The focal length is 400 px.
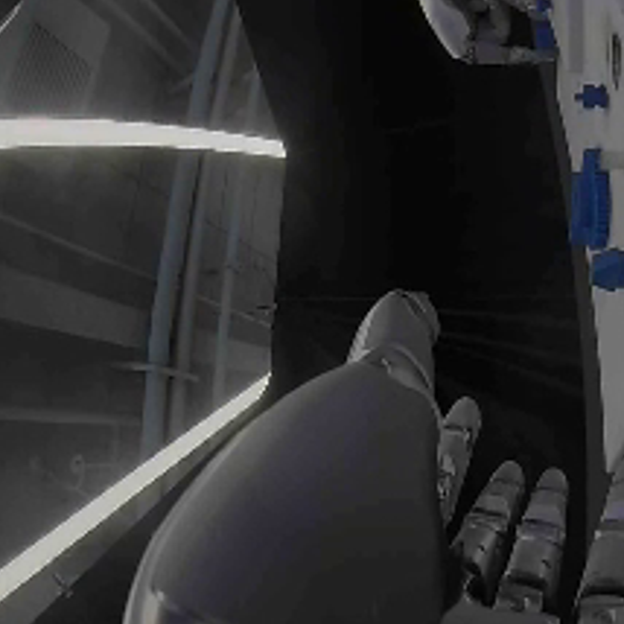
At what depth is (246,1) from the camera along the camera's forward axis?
1506 mm

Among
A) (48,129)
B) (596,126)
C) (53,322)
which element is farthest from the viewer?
(53,322)

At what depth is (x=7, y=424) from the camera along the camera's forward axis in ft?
5.481

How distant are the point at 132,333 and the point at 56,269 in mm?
528

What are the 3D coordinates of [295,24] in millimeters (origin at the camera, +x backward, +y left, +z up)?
(-1456, 80, 925)

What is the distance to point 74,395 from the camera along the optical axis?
6.356 feet

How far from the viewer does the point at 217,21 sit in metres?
2.527

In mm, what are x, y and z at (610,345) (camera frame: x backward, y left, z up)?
(-213, -195, -15)

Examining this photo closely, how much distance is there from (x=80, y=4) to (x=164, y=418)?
7.199ft

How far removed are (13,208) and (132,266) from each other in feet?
2.398

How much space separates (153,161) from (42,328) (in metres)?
1.031

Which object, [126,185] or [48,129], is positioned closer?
[48,129]

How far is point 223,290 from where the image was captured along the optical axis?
8.052 ft

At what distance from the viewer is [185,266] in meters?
2.325

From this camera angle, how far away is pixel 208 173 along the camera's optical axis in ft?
7.781

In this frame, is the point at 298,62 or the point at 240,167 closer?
the point at 298,62

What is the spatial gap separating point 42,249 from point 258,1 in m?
1.435

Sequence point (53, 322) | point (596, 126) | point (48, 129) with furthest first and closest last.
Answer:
point (53, 322), point (48, 129), point (596, 126)

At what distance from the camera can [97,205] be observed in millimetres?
2062

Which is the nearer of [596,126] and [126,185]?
[596,126]

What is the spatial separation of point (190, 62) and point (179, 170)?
3.158 ft

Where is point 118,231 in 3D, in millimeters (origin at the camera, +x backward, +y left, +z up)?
(-2157, 1124, 379)

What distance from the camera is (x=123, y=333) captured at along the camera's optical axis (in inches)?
85.28
